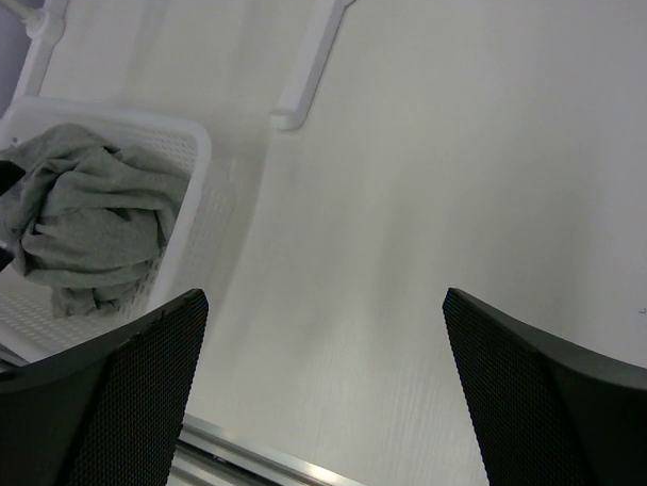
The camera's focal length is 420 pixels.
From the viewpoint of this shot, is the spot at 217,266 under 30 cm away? Nope.
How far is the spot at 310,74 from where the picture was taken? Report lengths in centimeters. 44.5 cm.
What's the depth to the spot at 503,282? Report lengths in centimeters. 34.2 cm.
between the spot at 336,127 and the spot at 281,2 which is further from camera The spot at 281,2.
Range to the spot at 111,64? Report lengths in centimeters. 62.4 cm.
